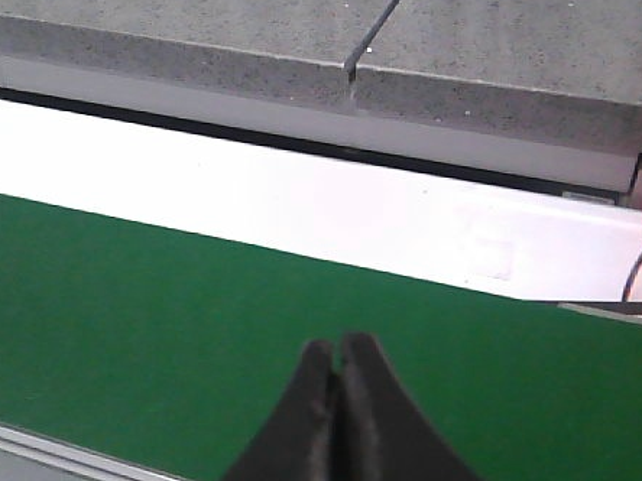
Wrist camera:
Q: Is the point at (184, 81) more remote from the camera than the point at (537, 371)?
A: Yes
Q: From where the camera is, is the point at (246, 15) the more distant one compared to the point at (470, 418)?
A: Yes
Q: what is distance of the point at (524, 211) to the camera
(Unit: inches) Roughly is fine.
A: 22 in
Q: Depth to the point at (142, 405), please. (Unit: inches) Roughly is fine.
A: 14 in
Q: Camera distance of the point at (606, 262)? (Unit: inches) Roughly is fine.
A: 20 in
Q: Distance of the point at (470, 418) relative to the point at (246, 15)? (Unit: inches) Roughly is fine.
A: 17 in
